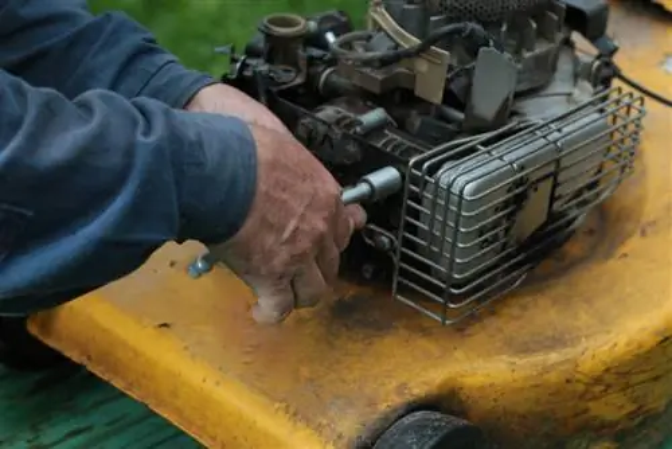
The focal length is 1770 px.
The length of the wire mesh grille is what?
[A] 0.5 m [B] 0.2 m
[B]
Quick one: depth of the wire mesh grille?
[A] 1.2 m [B] 2.6 m
[A]
